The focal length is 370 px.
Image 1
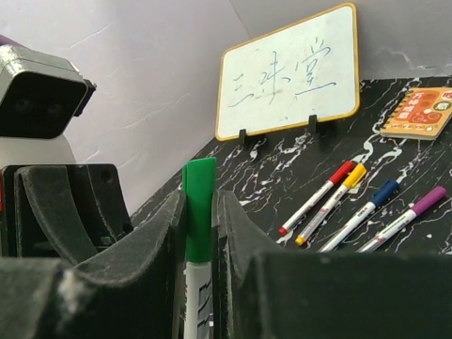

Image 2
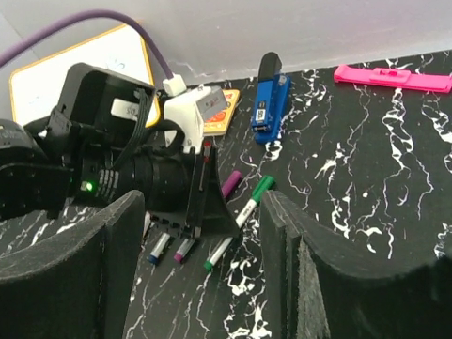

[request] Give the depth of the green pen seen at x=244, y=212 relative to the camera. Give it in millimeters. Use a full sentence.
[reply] The camera sees the green pen seen at x=244, y=212 at a depth of 459 millimeters.
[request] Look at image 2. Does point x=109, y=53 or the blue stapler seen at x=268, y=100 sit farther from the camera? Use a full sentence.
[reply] Given point x=109, y=53 and the blue stapler seen at x=268, y=100, the farther one from the lens is point x=109, y=53.
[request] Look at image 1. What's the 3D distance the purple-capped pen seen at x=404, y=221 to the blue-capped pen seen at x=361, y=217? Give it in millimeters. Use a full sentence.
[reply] As the crow flies, the purple-capped pen seen at x=404, y=221 to the blue-capped pen seen at x=361, y=217 is 50 millimeters.
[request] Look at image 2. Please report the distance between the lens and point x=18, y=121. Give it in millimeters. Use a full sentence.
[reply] The estimated depth of point x=18, y=121 from the camera is 707 millimeters.
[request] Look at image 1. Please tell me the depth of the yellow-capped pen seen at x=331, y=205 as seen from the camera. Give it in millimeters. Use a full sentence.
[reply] The scene depth at the yellow-capped pen seen at x=331, y=205 is 474 millimeters.
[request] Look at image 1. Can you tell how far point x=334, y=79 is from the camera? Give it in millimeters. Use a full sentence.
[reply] Along the camera's viewing axis, point x=334, y=79 is 609 millimeters out.
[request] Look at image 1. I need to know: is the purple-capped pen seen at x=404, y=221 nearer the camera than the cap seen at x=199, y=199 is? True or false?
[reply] False
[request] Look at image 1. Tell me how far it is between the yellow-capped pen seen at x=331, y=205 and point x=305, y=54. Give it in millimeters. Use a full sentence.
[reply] The distance separating the yellow-capped pen seen at x=331, y=205 and point x=305, y=54 is roughly 312 millimeters.
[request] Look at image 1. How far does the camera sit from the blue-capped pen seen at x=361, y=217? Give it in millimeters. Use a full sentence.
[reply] From where the picture was taken, the blue-capped pen seen at x=361, y=217 is about 433 millimeters away.
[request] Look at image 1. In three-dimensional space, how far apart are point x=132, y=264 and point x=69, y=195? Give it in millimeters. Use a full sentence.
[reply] The real-world distance between point x=132, y=264 and point x=69, y=195 is approximately 121 millimeters.
